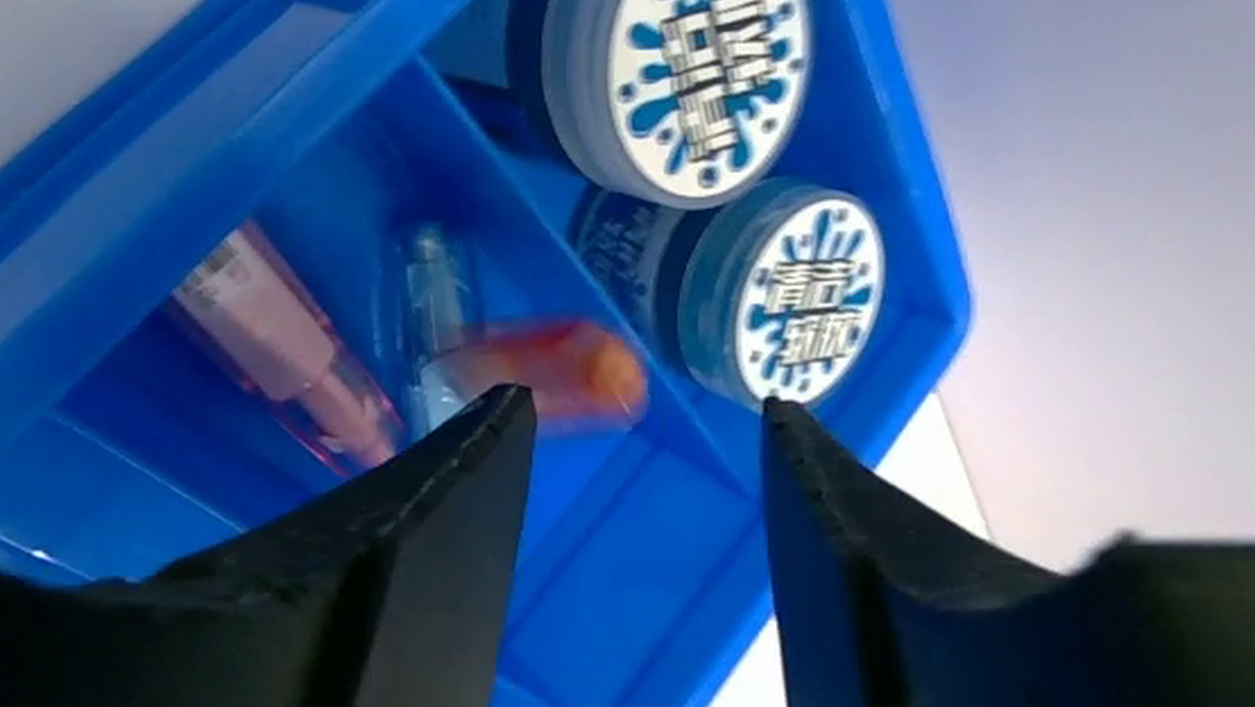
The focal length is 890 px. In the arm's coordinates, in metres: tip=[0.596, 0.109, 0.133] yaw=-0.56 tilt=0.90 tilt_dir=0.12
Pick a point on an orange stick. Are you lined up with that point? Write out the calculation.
Orange stick: at (553, 368)
Where the gripper would land if lowered vertically: (355, 266)
Offset right in the image ≈ 0.017 m
Offset up in the image ≈ -0.013 m
Image right, in the arm's axes = (cos(yaw), sin(yaw)) = (cos(-0.56), sin(-0.56)) = (0.847, -0.531)
Image up, in the arm's axes = (-sin(yaw), cos(yaw)) = (0.531, 0.847)
Move = offset right × image right + offset up × image up = 0.017 × (0.847, -0.531) + (-0.013) × (0.531, 0.847) = (0.007, -0.020) m
New position = tip + move = (0.596, 0.109) + (0.007, -0.020) = (0.603, 0.089) m
Length of the move = √(0.007² + (-0.020)²) = 0.021 m
Lined up (within 0.02 m)? 0.021 ≥ 0.02, so no
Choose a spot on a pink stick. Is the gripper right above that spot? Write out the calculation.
Pink stick: at (282, 341)
Where the gripper would land if lowered vertically: (355, 266)
Offset right in the image ≈ -0.025 m
Offset up in the image ≈ -0.010 m
Image right, in the arm's axes = (cos(yaw), sin(yaw)) = (cos(-0.56), sin(-0.56)) = (0.847, -0.531)
Image up, in the arm's axes = (-sin(yaw), cos(yaw)) = (0.531, 0.847)
Move = offset right × image right + offset up × image up = -0.025 × (0.847, -0.531) + (-0.010) × (0.531, 0.847) = (-0.026, 0.005) m
New position = tip + move = (0.596, 0.109) + (-0.026, 0.005) = (0.570, 0.114) m
Length of the move = √((-0.026)² + 0.005²) = 0.026 m
Lined up (within 0.02 m)? 0.026 ≥ 0.02, so no
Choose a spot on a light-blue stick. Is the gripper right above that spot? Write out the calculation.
Light-blue stick: at (436, 341)
Where the gripper would land if lowered vertically: (355, 266)
Offset right in the image ≈ 0.015 m
Offset up in the image ≈ -0.021 m
Image right, in the arm's axes = (cos(yaw), sin(yaw)) = (cos(-0.56), sin(-0.56)) = (0.847, -0.531)
Image up, in the arm's axes = (-sin(yaw), cos(yaw)) = (0.531, 0.847)
Move = offset right × image right + offset up × image up = 0.015 × (0.847, -0.531) + (-0.021) × (0.531, 0.847) = (0.002, -0.026) m
New position = tip + move = (0.596, 0.109) + (0.002, -0.026) = (0.598, 0.083) m
Length of the move = √(0.002² + (-0.026)²) = 0.026 m
Lined up (within 0.02 m)? 0.026 ≥ 0.02, so no
